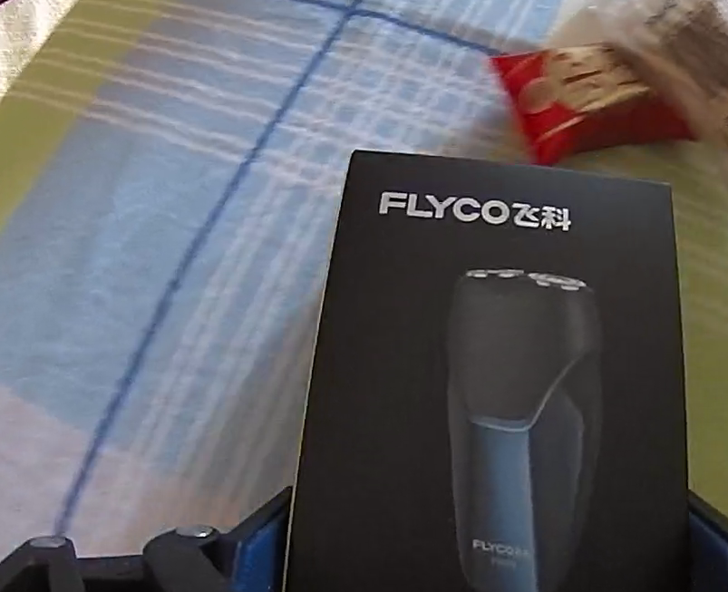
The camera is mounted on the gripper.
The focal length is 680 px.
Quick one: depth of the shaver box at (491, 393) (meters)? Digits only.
0.123
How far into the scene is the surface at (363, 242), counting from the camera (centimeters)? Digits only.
14.2
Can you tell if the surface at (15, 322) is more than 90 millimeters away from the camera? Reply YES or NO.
YES
